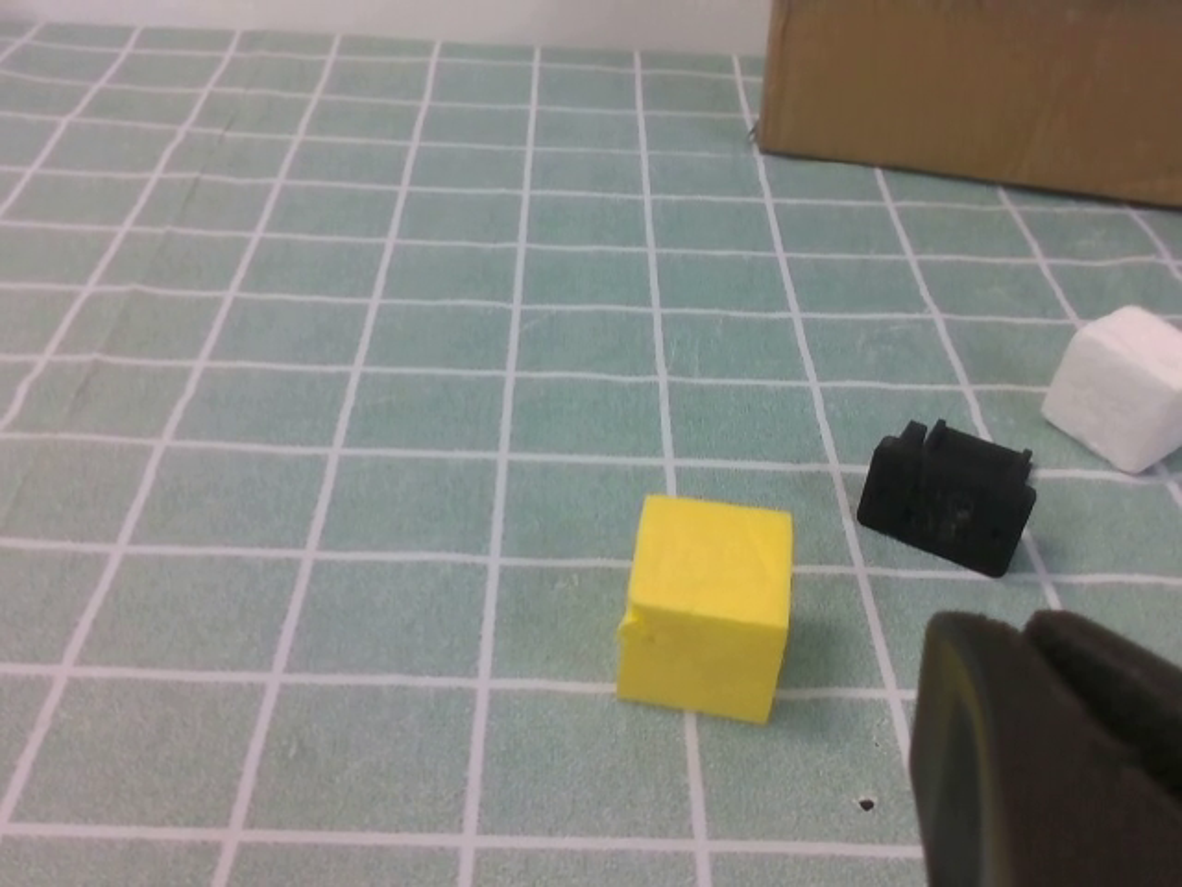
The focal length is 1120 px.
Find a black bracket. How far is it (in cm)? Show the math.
Location: (946, 501)
Opposite edges: (927, 552), (969, 434)
Size in pixels = √((969 − 927)² + (552 − 434)²) = 125 px
Actual size ≈ 3.3 cm
Depth = focal length × actual size / size in pixels = 1120 × 3.3 / 125 = 29.6 cm
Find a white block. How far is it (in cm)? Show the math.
Location: (1118, 387)
Opposite edges: (1089, 447), (1171, 325)
Size in pixels = √((1171 − 1089)² + (447 − 325)²) = 147 px
Actual size ≈ 4.1 cm
Depth = focal length × actual size / size in pixels = 1120 × 4.1 / 147 = 31.2 cm
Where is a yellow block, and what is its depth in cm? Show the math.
Location: (706, 603)
Opposite edges: (689, 710), (727, 503)
Size in pixels = √((727 − 689)² + (710 − 503)²) = 210 px
Actual size ≈ 4.8 cm
Depth = focal length × actual size / size in pixels = 1120 × 4.8 / 210 = 25.6 cm
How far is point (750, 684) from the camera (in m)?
0.25
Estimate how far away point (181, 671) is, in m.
0.26
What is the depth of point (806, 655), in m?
0.27
